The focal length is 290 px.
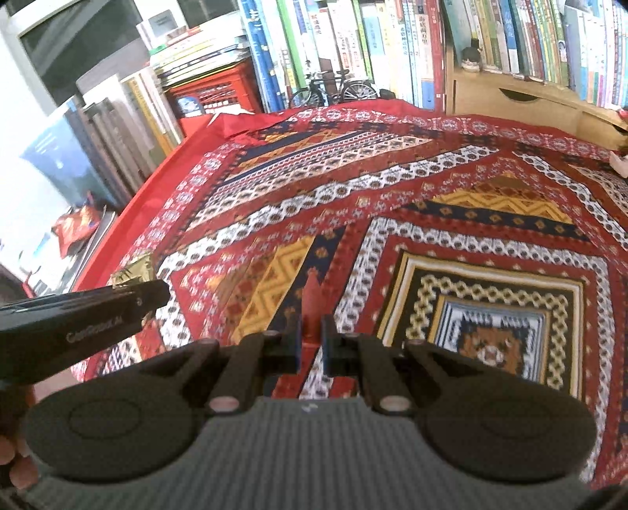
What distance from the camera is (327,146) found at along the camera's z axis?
18.12 inches

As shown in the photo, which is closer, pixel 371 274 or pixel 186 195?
pixel 371 274

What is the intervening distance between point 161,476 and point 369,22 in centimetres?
58.3

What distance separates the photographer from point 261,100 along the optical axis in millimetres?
572

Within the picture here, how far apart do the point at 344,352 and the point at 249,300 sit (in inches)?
9.66

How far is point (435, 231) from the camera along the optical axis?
1.040ft

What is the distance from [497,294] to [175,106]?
2.413ft

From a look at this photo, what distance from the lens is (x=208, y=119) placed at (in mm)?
556

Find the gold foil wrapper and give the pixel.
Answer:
[133, 269]

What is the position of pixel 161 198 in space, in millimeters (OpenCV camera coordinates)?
(-255, -87, 451)

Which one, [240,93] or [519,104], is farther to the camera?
[240,93]

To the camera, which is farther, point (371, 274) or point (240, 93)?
point (240, 93)

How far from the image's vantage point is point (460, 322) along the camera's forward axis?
25.2 centimetres

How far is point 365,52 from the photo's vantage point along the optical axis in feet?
1.447

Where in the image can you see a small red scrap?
(313, 306)

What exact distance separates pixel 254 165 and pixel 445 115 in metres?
0.350

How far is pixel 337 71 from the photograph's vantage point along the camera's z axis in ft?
1.556

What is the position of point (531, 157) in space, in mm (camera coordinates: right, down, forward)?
(352, -148, 352)

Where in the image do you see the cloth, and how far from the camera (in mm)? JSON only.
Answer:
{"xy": [431, 219], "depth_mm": 331}

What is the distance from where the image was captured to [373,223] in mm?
345
